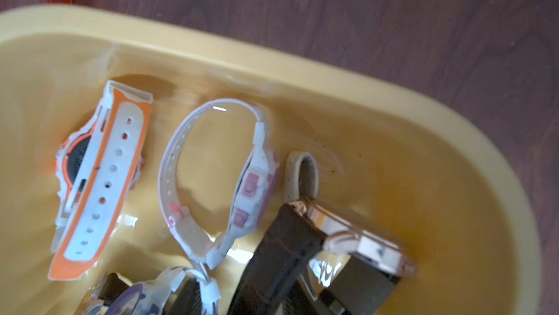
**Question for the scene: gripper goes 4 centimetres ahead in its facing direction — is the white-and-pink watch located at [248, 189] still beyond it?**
Nope

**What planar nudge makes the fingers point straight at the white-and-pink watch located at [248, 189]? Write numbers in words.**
Right zero centimetres, then up three centimetres

